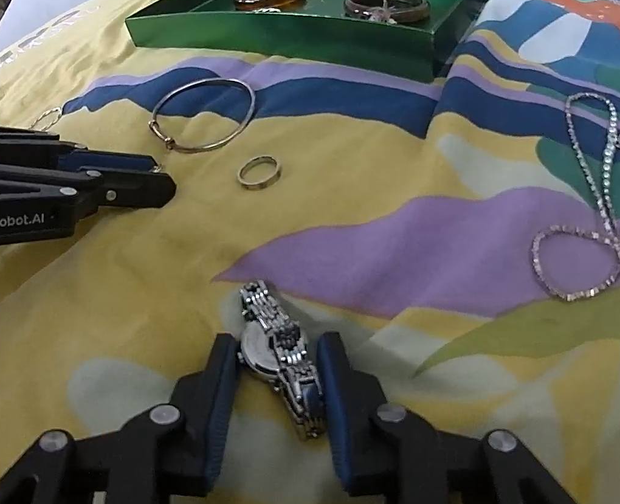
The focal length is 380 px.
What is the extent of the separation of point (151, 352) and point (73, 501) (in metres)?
0.065

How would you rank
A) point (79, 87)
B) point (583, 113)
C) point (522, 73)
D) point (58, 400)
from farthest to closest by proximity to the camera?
point (79, 87)
point (522, 73)
point (583, 113)
point (58, 400)

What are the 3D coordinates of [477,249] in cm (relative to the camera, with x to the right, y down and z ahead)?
(5.6, -0.1, 11.6)

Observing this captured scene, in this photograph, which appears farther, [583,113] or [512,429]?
[583,113]

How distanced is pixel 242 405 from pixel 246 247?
60 millimetres

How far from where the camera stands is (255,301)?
120mm

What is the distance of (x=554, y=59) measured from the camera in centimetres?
18.2

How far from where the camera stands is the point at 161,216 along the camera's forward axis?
0.526 feet

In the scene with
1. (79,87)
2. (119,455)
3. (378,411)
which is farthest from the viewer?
(79,87)

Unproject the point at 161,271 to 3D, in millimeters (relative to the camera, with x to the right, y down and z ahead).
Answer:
(-58, 8, 138)

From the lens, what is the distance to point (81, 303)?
133mm

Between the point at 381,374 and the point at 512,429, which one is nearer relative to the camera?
the point at 512,429

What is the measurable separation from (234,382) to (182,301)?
41 millimetres

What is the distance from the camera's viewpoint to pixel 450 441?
7.4 centimetres

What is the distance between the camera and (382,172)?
0.497 feet

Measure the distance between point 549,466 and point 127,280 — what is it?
0.516 feet

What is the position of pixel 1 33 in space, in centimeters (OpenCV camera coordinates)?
(-140.4, -102.0, 105.0)

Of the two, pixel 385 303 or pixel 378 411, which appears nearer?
pixel 378 411

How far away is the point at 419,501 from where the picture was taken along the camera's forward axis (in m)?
0.054

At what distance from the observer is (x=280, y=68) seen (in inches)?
9.01

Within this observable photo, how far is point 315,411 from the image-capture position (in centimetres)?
9.3

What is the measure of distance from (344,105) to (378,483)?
17.5cm

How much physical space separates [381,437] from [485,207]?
89mm
